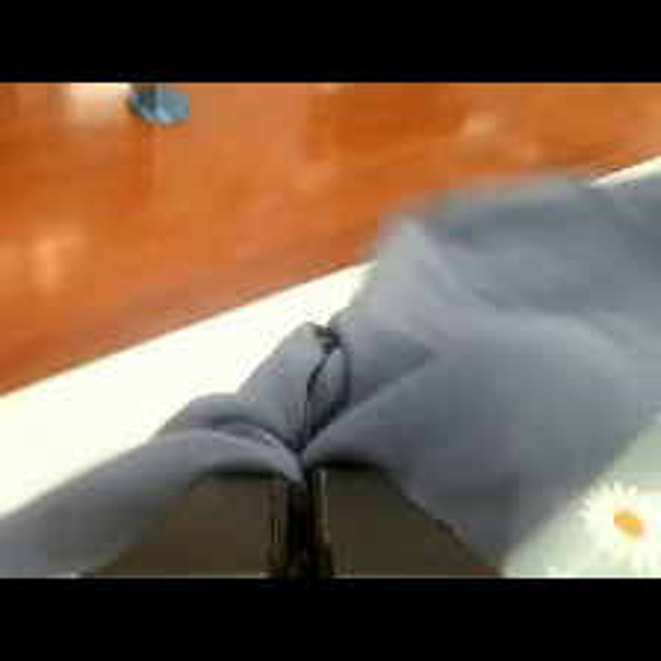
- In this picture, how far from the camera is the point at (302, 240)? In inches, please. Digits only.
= 42.9
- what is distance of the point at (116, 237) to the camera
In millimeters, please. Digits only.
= 1004
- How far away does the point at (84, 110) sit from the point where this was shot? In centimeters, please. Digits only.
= 121.1
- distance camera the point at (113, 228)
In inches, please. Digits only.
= 40.0
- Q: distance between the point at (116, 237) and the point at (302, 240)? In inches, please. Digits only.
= 10.9
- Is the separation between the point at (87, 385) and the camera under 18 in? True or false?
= false
